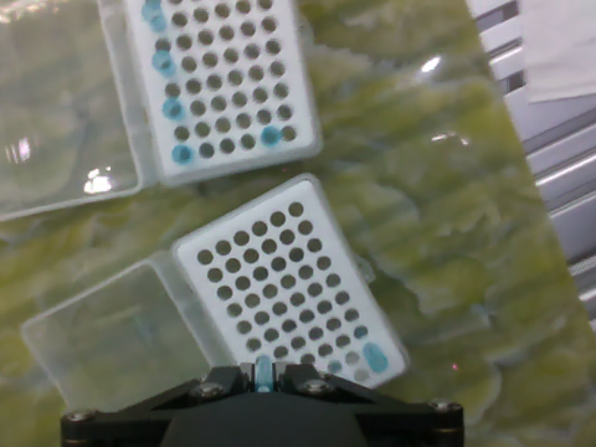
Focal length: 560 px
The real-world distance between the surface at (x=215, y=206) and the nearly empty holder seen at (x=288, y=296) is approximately 9.1 centimetres.
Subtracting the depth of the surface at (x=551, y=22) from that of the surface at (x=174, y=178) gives -4.9 centimetres.
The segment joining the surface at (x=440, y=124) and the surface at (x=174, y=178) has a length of 17.5 centimetres.
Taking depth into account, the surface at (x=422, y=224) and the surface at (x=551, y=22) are 14.9 centimetres apart.
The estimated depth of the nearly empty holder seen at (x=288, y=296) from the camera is 31.9 centimetres.
